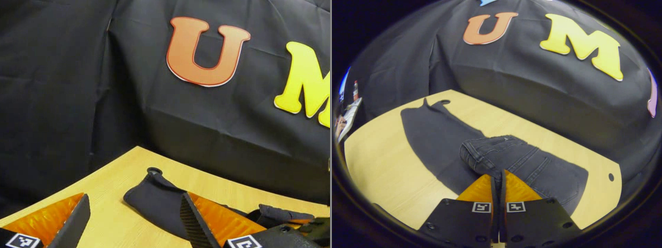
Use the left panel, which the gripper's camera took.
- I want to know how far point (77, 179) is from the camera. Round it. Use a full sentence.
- The range from the camera to point (77, 179) is 93 centimeters.
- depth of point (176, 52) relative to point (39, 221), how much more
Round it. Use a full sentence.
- Point (176, 52) is farther from the camera than point (39, 221) by 67 centimeters.
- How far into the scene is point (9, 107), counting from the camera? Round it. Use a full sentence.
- The depth at point (9, 107) is 54 centimeters.
